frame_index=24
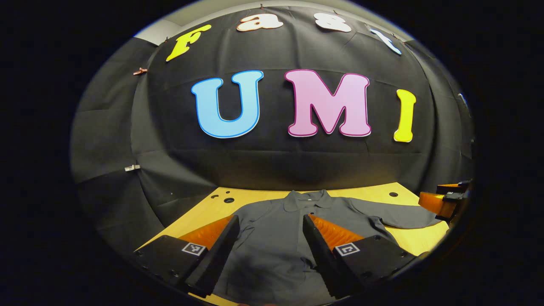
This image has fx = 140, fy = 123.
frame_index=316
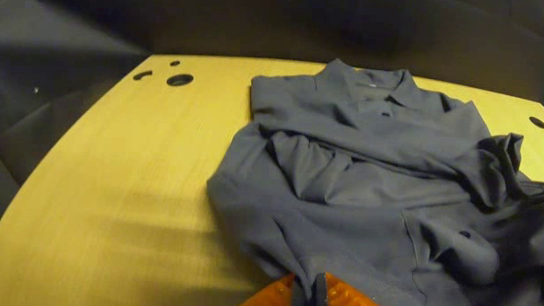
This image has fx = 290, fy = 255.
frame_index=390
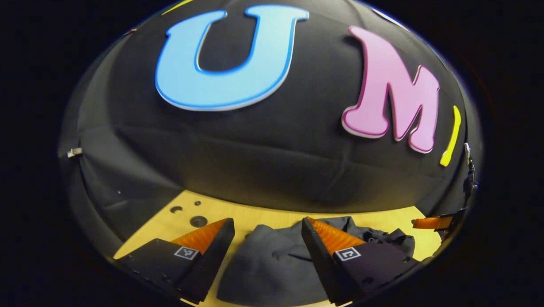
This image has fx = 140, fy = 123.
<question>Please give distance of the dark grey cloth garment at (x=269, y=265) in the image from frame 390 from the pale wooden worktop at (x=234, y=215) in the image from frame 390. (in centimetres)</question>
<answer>21.8 cm</answer>
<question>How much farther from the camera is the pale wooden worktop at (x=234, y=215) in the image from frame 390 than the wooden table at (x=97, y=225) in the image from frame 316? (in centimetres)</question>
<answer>10.7 cm</answer>
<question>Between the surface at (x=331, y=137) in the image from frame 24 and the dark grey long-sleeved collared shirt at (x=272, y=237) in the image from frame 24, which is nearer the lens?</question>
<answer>the dark grey long-sleeved collared shirt at (x=272, y=237) in the image from frame 24</answer>
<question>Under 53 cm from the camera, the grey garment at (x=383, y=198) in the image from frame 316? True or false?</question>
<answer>true</answer>
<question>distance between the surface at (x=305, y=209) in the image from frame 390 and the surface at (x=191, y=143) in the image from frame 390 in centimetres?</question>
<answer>37.2 cm</answer>
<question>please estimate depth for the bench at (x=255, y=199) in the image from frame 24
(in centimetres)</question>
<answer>60.7 cm</answer>
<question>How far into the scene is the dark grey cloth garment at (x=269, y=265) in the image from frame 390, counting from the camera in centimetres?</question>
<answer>21.7 cm</answer>
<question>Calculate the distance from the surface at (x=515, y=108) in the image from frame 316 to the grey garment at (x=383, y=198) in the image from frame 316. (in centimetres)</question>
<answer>54.9 cm</answer>
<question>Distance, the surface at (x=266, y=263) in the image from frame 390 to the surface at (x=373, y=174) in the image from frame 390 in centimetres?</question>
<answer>35.0 cm</answer>
